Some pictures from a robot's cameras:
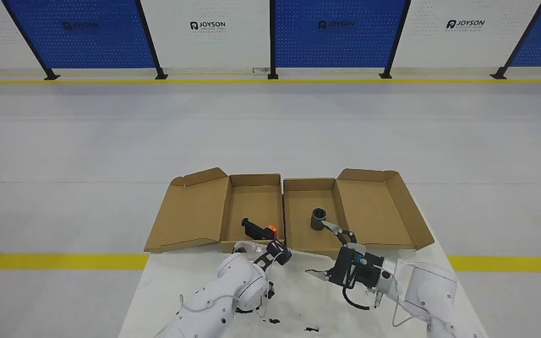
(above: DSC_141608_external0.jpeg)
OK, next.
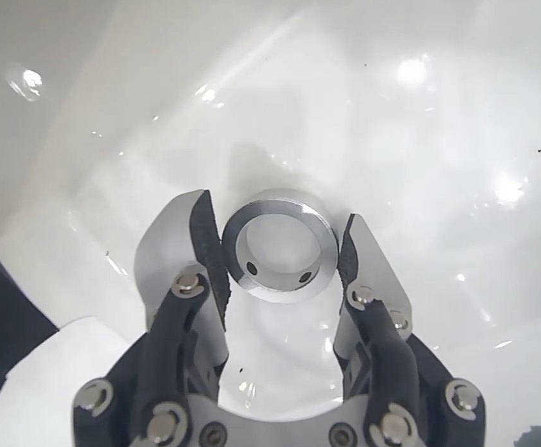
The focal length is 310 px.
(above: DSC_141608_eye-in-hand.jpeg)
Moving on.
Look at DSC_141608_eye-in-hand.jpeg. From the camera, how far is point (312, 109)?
Approximately 12.0cm.

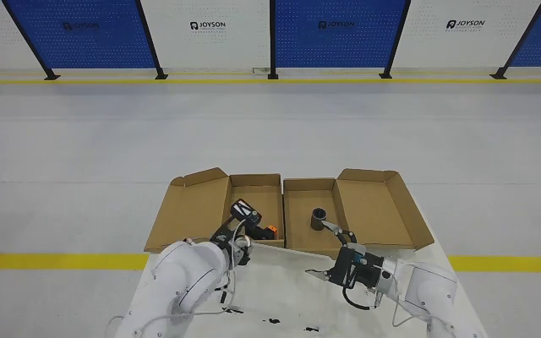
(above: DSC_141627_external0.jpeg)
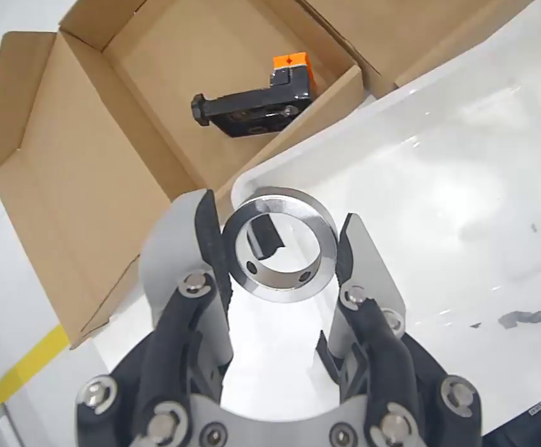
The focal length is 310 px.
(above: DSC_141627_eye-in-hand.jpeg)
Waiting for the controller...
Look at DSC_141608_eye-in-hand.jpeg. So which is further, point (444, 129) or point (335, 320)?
Point (335, 320).

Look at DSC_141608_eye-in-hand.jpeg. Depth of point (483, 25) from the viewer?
Approximately 9.9cm.

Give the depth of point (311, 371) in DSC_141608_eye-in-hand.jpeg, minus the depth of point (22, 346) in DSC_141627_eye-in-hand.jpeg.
-113.7cm.

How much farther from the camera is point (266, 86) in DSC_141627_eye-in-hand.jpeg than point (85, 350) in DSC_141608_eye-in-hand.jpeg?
14.4cm.

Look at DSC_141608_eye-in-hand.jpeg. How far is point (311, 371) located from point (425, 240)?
Approximately 9.8cm.

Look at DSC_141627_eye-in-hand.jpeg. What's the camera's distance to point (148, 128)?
Approximately 37.2cm.

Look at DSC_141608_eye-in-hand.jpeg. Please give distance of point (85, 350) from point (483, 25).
Approximately 26.9cm.

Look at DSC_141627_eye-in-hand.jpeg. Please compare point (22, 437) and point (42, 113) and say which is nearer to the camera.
Point (42, 113).

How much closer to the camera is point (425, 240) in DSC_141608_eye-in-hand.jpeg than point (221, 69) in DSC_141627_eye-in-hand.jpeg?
23.1cm.

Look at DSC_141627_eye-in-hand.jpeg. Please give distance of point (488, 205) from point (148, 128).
Approximately 37.9cm.

